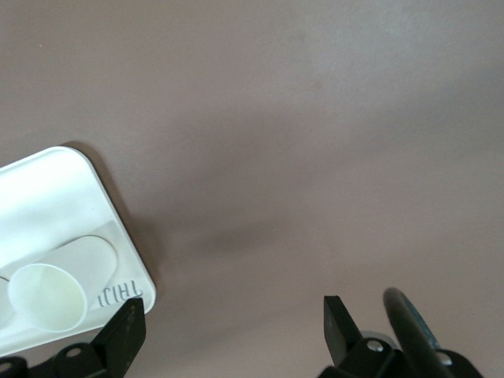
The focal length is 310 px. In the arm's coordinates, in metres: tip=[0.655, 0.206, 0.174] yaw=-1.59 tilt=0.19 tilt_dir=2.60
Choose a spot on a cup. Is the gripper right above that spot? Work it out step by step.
Cup: at (53, 298)
Spot straight below the gripper: (257, 201)
Offset right in the picture ~ -0.209 m
Offset up in the picture ~ -0.091 m
Picture right, in the arm's axes = (cos(yaw), sin(yaw)) = (cos(-1.59), sin(-1.59)) = (-0.019, -1.000)
Picture up, in the arm's axes = (-sin(yaw), cos(yaw)) = (1.000, -0.019)
Move = offset right * picture right + offset up * picture up = -0.209 * (-0.019, -1.000) + (-0.091) * (1.000, -0.019) = (-0.087, 0.211) m
Target = tip + move = (0.655, 0.206) + (-0.087, 0.211) = (0.568, 0.417) m
Length of the move = sqrt((-0.087)**2 + 0.211**2) = 0.228 m
Lined up (within 0.02 m)? 0.228 >= 0.02, so no
